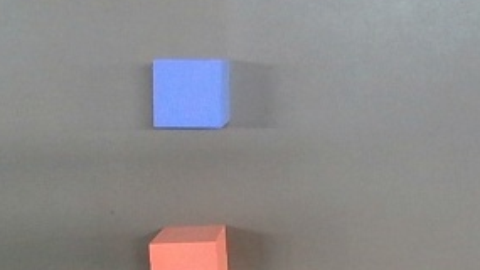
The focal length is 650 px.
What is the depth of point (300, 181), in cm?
65.0
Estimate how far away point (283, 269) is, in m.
0.664
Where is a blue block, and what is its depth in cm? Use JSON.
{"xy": [189, 85], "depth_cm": 57.3}
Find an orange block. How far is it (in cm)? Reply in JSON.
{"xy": [189, 255], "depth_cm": 60.0}
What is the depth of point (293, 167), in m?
0.648
